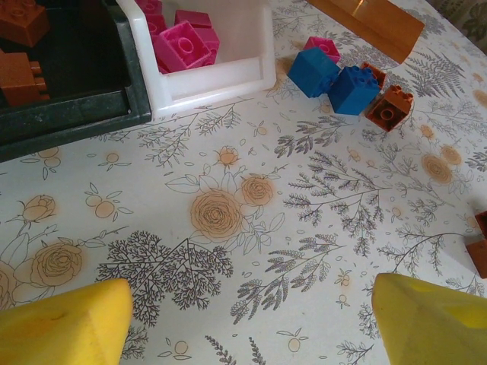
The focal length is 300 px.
hand move to the black tray at (87, 57) = Left by 14.1cm / up by 5.9cm / forward by 20.8cm.
hand move to the pink lego at (325, 45) = Right by 9.0cm / up by 6.6cm / forward by 31.4cm.
hand move to the blue lego at (313, 71) = Right by 6.8cm / up by 4.2cm / forward by 25.7cm.
